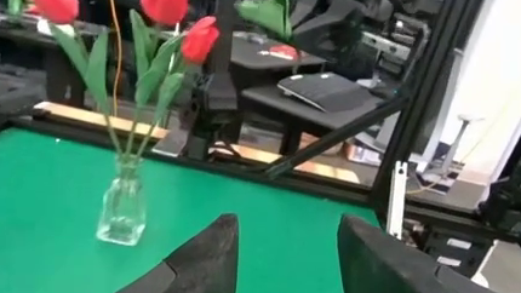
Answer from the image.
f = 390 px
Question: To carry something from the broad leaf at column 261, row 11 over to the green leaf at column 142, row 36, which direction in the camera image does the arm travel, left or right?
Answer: left

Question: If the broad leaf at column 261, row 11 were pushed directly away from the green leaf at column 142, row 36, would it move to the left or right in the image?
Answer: right

